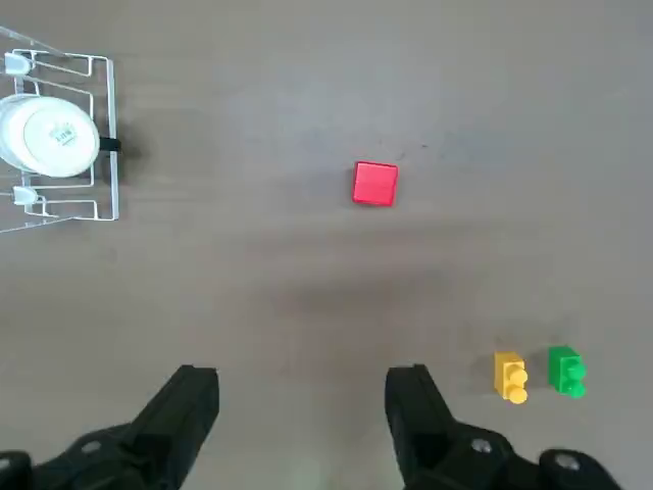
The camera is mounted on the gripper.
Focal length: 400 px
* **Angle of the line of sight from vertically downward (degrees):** 11
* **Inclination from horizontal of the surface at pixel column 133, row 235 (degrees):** 0
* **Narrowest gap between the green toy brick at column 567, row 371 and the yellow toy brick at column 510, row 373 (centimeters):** 4.9
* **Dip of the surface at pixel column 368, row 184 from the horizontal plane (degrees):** 15
